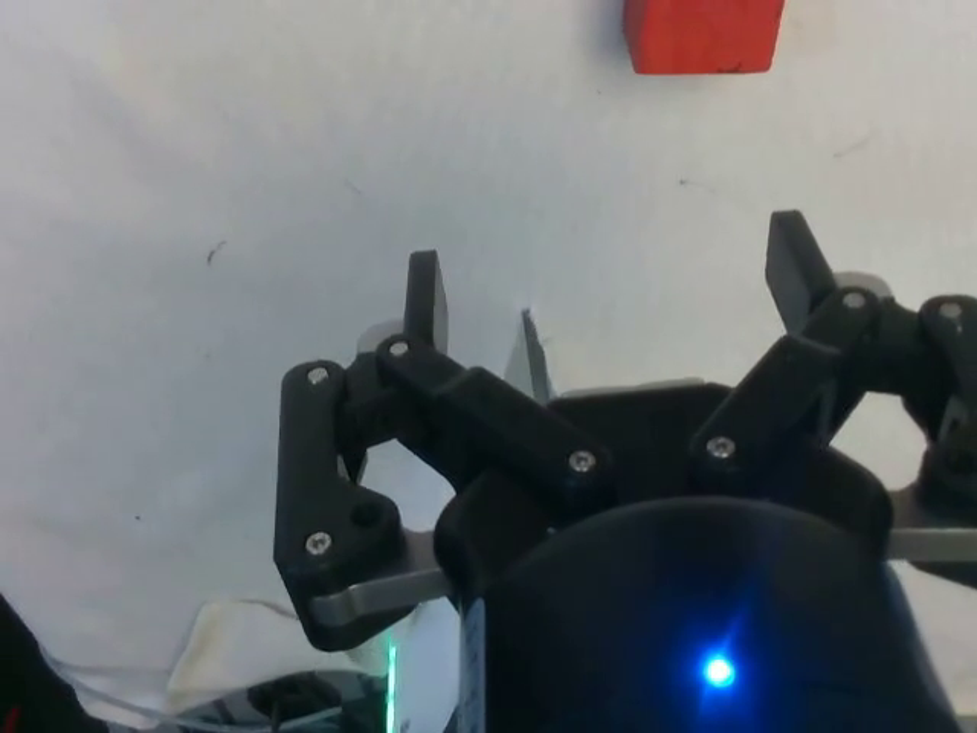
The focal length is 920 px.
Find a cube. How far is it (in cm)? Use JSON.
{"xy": [704, 34], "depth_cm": 33.4}
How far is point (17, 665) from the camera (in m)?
0.683
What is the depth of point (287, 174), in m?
0.427
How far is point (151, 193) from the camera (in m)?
0.433
